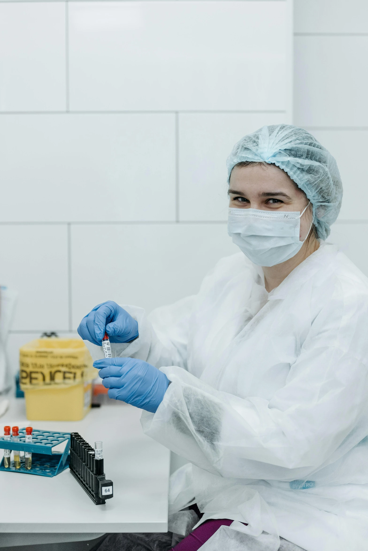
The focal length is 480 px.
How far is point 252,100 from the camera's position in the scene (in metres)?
1.59

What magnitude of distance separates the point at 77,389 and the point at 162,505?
0.55 m

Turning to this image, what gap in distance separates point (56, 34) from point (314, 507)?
1580 millimetres

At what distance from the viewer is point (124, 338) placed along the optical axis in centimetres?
124

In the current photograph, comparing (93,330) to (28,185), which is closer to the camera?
(93,330)

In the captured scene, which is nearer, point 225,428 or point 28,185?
point 225,428

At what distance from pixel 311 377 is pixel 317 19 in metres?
1.46

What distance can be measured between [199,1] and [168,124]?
1.34 feet

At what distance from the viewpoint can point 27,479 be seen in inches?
40.0

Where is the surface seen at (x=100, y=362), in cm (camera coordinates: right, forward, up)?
(-17, 98, -18)

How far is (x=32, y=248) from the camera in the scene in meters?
1.66

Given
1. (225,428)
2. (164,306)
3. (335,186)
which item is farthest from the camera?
(164,306)

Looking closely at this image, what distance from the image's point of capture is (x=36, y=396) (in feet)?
4.50

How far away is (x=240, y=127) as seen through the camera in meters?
1.60

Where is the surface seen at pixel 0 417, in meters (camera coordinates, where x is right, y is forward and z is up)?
(-0.54, 1.40, -0.42)

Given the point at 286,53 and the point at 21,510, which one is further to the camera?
the point at 286,53

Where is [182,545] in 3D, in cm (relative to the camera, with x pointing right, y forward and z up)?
(0, 95, -54)

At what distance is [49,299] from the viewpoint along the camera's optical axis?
65.7 inches

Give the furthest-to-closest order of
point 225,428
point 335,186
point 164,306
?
1. point 164,306
2. point 335,186
3. point 225,428

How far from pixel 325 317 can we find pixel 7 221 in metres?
1.16

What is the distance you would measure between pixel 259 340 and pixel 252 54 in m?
1.02

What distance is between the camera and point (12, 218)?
165cm

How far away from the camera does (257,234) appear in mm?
1051
